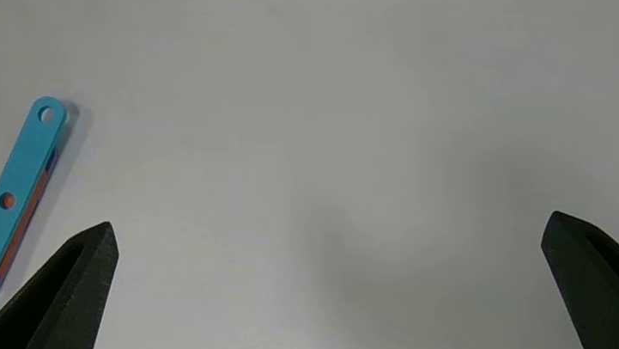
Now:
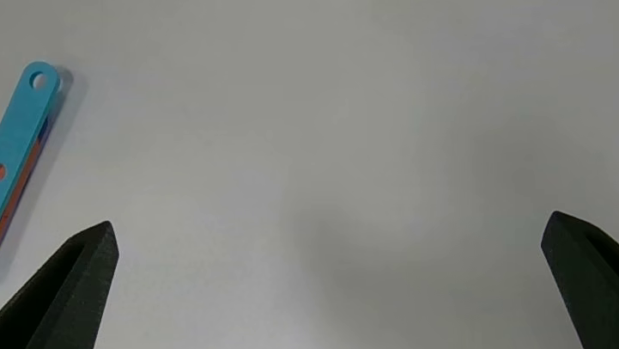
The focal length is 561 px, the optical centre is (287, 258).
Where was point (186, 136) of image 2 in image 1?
[186, 165]
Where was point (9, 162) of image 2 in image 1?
[18, 192]
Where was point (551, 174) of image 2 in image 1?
[530, 198]
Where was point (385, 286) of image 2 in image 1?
[376, 306]
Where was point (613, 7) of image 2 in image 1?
[584, 43]
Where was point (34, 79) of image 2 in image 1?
[42, 113]
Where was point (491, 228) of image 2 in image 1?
[475, 250]
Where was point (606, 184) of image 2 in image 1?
[582, 207]
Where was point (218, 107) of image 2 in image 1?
[216, 138]
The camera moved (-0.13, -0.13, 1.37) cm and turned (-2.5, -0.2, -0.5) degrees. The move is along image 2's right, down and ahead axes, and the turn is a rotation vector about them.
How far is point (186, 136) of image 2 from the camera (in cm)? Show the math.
In image 1: (186, 165)
Lens distortion: small
Corrected for the turn = (186, 165) rotated by (2.5, 0.2, 0.5) degrees = (188, 139)
Shift in y = 139 − 136 = 3 px, too small to triangulate
Depth ≈ 27.5 cm
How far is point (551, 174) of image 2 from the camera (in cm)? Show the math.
In image 1: (530, 198)
Lens distortion: small
Corrected for the turn = (530, 198) rotated by (2.5, 0.2, 0.5) degrees = (534, 175)
Shift in x = 534 − 551 = -17 px
Pixels from centre = 534 − 287 = 247 px
Depth = (focal length × move right − pixels from centre × move ahead) ÷ shift = (561 × (-0.13) − 247 × 1.37) ÷ (-17) = (-72.93 − 338.39) ÷ (-17) = -411.32 ÷ (-17) = 24.2 cm
